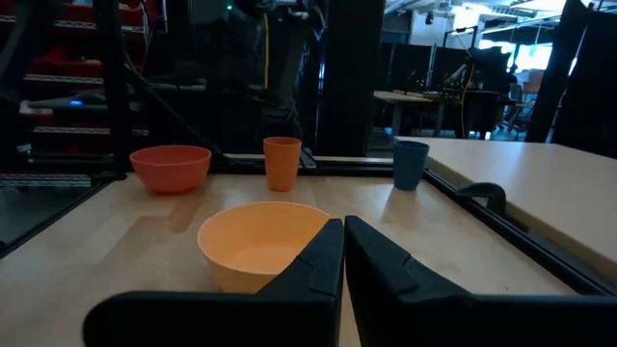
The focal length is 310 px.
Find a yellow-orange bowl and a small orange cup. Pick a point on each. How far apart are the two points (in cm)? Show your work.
Yellow-orange bowl: at (260, 241), depth ≈ 43.4 cm
Small orange cup: at (281, 163), depth ≈ 63.7 cm
Offset in the image plane ≈ 11.6 cm
Depth offset = 63.7 − 43.4 = 20.3 cm
Straight-line distance = √(offset in the image plane² + depth offset²) = √(11.6² + 20.3²) = 23.4 cm
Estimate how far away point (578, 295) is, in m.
0.394
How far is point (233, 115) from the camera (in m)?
1.040
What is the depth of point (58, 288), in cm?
34.4
